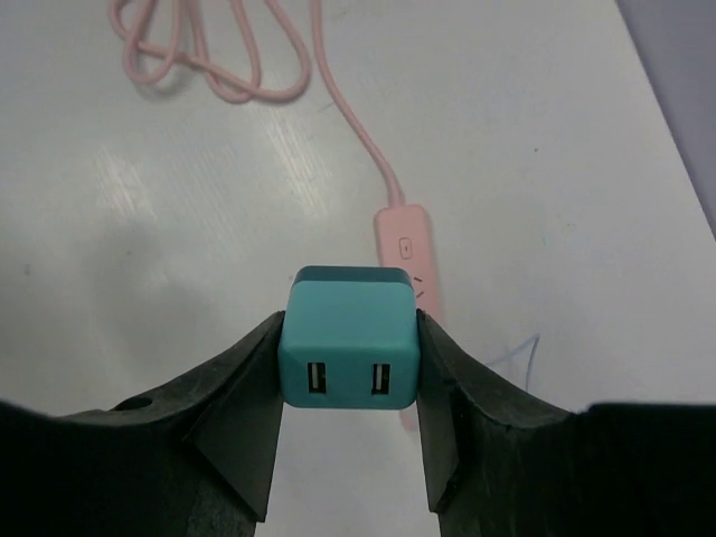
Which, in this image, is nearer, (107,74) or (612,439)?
(612,439)

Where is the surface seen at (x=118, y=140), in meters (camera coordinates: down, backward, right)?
(-0.110, -0.381, -0.218)

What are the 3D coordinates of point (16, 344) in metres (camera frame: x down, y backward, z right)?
(0.067, -0.374, -0.303)

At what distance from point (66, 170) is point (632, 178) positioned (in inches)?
21.17

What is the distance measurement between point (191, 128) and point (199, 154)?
0.025 meters

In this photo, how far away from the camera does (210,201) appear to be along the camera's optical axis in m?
0.393

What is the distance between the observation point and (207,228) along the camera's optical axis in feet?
1.290

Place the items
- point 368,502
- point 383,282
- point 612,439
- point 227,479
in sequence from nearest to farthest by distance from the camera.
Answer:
point 612,439
point 227,479
point 383,282
point 368,502

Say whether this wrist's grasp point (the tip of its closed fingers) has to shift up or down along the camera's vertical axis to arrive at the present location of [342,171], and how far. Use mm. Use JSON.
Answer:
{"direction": "up", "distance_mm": 106}

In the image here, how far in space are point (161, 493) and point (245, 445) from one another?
0.112ft

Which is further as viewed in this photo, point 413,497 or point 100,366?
point 413,497

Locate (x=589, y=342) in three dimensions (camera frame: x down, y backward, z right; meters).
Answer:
(0.078, -0.446, 0.227)

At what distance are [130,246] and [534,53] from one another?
422mm

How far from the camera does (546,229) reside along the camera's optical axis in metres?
0.436

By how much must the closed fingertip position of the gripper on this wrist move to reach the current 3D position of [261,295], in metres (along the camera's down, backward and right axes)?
(0.009, -0.252, -0.091)

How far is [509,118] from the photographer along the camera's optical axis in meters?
0.427

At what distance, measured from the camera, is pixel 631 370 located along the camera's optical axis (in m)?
0.453

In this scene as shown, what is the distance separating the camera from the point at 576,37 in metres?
0.434

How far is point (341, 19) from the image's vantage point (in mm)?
403

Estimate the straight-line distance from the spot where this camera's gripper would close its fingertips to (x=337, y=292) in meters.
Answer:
0.014

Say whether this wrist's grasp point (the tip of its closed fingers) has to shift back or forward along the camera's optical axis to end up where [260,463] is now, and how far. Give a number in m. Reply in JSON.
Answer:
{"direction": "back", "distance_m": 0.043}

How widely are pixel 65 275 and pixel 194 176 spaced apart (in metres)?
0.140

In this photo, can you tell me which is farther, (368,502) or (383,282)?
(368,502)

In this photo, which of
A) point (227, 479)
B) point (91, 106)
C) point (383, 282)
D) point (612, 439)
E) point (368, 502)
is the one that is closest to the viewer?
point (612, 439)

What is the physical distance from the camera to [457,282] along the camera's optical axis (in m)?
0.425

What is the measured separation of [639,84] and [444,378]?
0.489m

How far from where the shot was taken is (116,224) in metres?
0.383
